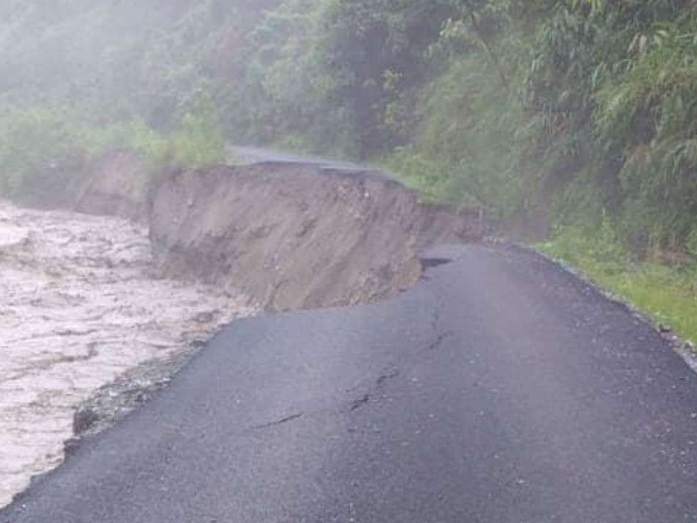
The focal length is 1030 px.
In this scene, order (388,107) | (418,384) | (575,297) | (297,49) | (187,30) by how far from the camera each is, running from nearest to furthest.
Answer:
(418,384) < (575,297) < (388,107) < (297,49) < (187,30)

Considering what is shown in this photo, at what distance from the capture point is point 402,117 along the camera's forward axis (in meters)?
25.6

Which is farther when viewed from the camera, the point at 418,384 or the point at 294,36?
the point at 294,36

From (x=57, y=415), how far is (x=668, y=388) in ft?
21.6

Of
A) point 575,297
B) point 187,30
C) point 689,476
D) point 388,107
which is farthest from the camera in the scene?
point 187,30

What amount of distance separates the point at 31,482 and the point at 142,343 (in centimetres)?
800

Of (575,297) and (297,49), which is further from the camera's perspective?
(297,49)

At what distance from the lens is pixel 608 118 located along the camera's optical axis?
14.4 meters

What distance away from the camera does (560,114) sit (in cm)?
1709

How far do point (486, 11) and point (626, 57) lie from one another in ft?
19.5

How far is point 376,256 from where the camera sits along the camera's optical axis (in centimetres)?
1749

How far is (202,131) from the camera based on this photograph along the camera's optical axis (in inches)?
1056

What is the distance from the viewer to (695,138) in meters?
12.7

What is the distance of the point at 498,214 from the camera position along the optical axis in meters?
17.9

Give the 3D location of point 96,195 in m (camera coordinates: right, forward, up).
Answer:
(-7.84, 32.00, 2.07)

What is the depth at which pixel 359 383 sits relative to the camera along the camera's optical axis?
331 inches

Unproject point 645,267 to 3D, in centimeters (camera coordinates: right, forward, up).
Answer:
(379, 1314, -8)

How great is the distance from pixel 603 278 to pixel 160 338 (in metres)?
6.67

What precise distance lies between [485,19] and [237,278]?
727cm

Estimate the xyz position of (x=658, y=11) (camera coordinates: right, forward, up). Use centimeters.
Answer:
(454, 1504, 366)

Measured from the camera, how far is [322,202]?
20.3 meters

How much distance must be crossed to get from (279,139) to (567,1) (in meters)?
17.2
